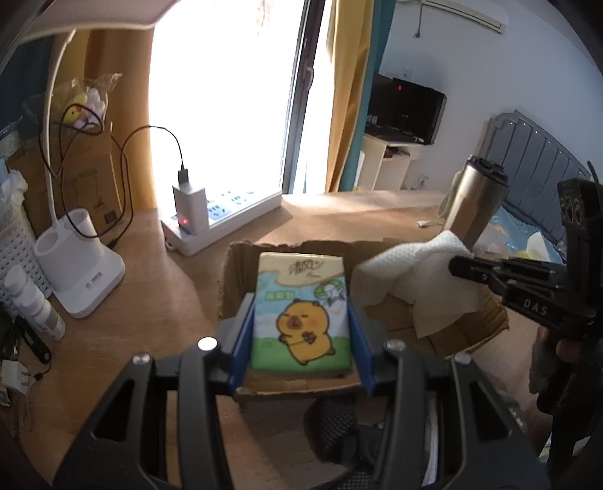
From where the picture was taken, the cardboard box @ column 472, row 330 is about 20.0 cm away.
From where the picture was taken, the tissue pack @ column 300, row 322 is about 10.1 cm away.
From where the picture was taken, the white paper towel @ column 413, row 273 is about 20.1 cm away.
The real-world width of the tissue pack @ column 300, row 322 is close to 4.3 cm.
